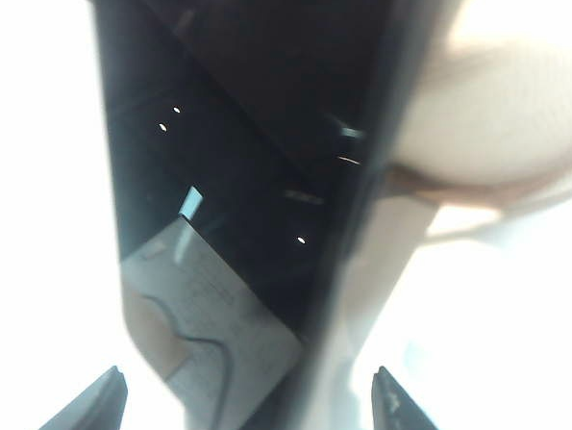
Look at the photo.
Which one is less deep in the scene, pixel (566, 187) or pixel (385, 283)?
Pixel (566, 187) is the nearer one.

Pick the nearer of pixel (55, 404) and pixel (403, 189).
The closer one is pixel (403, 189).

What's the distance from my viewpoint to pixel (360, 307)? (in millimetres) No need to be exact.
135 mm, roughly.

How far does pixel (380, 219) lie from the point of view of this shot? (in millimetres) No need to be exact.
Approximately 130 mm.

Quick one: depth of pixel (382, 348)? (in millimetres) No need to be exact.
It's roughly 131 mm from the lens.

